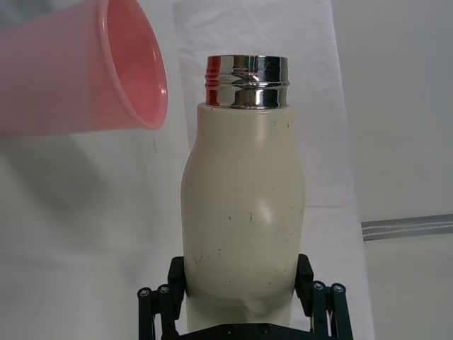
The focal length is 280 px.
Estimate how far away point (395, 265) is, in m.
0.750
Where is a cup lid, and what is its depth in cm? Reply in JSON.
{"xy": [85, 78], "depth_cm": 11.7}
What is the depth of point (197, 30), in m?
0.585
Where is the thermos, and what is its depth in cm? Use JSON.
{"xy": [244, 212], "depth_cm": 13.0}
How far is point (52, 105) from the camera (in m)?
0.128
